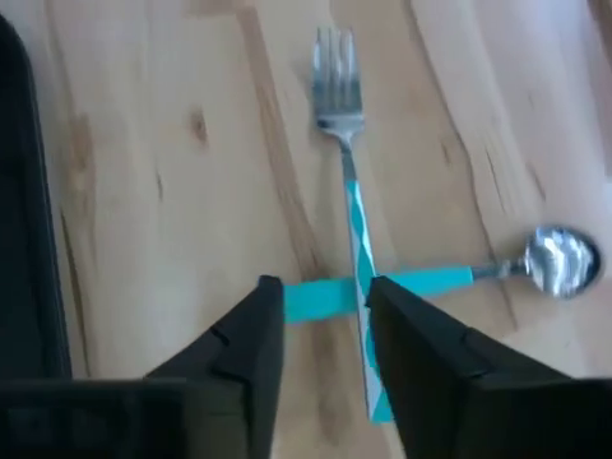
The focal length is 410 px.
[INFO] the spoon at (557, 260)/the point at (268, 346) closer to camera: the point at (268, 346)
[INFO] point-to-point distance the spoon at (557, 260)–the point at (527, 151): 2.6in
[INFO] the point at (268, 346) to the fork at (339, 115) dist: 7.5in
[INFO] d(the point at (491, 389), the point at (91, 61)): 10.4in
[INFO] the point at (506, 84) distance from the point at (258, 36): 6.0in
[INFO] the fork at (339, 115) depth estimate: 9.4in
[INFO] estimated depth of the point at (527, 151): 9.7in
